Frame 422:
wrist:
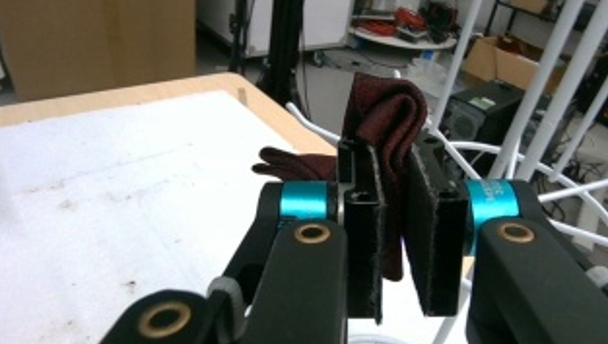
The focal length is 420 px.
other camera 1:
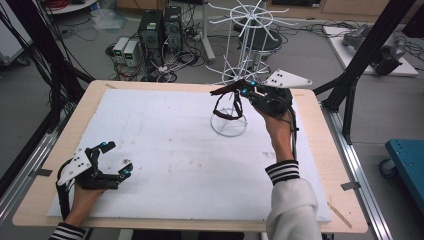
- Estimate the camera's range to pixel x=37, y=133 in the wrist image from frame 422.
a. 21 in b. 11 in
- a.
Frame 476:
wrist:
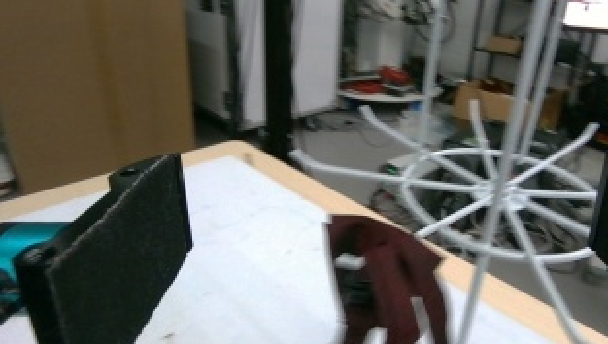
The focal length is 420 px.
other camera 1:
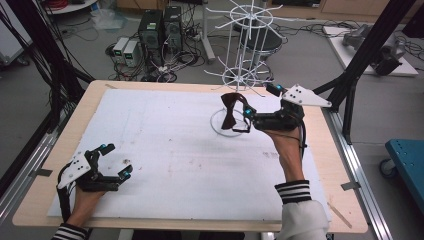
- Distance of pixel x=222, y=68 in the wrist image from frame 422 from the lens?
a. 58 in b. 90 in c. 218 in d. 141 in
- b.
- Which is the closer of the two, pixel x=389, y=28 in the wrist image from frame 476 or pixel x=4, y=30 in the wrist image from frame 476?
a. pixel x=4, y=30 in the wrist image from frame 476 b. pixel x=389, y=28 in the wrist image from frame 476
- a.
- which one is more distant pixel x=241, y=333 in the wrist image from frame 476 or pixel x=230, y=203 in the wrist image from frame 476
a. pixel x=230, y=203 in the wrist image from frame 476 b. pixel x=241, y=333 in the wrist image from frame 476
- a.
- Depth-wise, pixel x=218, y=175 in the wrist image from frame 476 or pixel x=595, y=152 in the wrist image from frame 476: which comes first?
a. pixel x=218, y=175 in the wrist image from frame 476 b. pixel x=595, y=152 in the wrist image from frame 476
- a.
